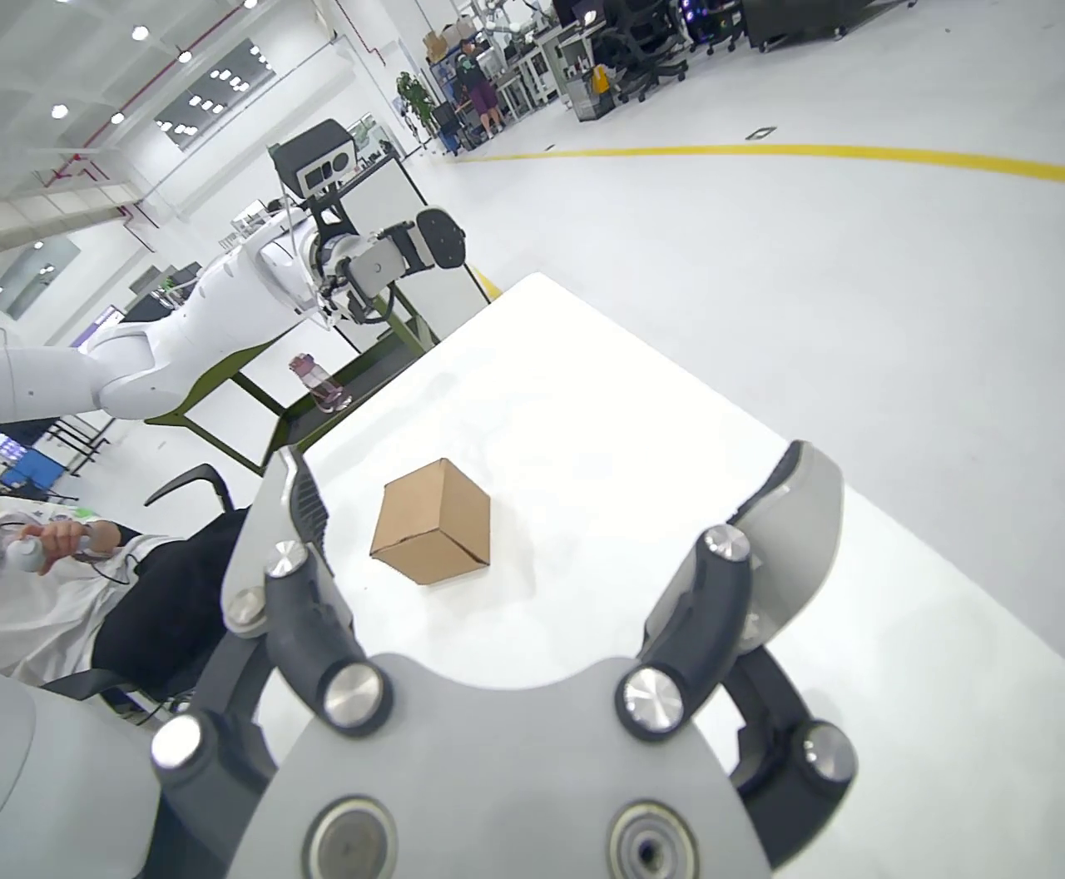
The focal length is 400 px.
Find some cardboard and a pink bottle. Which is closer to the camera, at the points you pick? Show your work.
Cardboard: pixel (434, 523), depth ≈ 34.5 cm
Pink bottle: pixel (330, 398), depth ≈ 118.9 cm
Comparison: 34.5 < 118.9
Closer to the camera: cardboard
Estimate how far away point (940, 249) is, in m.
1.032
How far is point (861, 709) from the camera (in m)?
0.192
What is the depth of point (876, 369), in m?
0.927
